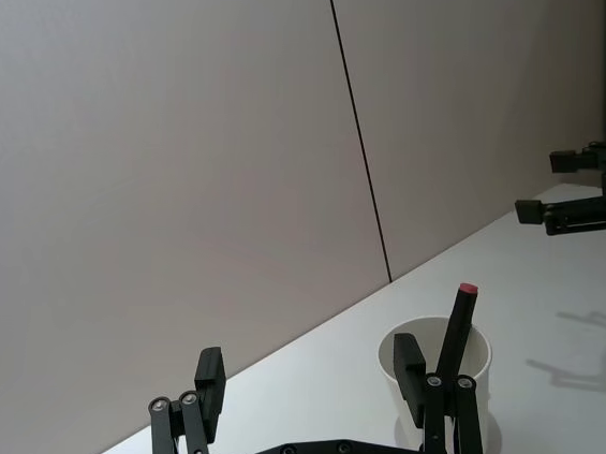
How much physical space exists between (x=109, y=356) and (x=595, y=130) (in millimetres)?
870

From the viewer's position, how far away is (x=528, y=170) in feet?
2.396

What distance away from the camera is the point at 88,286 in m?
0.432

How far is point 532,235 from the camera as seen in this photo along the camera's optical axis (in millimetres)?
669

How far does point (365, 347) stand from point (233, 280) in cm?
17.9

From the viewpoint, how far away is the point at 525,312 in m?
0.518

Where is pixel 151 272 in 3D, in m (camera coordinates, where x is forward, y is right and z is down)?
(0.462, -0.167, 0.050)

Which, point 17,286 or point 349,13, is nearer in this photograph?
point 17,286

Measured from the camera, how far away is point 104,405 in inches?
18.39

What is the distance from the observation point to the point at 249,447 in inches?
16.83

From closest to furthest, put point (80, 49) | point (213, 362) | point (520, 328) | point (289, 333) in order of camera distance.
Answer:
point (213, 362)
point (80, 49)
point (520, 328)
point (289, 333)

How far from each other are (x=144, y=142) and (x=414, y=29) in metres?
0.377

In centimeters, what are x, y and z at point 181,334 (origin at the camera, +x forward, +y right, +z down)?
(49.6, -14.3, 12.6)

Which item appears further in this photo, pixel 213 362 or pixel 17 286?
pixel 17 286

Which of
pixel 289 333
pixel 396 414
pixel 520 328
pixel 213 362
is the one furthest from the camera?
pixel 289 333

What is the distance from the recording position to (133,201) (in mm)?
436

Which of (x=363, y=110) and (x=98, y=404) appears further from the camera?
(x=363, y=110)

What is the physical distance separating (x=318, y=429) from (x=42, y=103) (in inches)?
16.14

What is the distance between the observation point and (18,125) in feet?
1.216

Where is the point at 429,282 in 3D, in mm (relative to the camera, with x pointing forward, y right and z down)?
(611, 180, 79)

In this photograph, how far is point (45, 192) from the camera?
1.291 feet

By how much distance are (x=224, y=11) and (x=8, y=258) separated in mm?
328

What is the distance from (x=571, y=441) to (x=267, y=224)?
0.361 meters
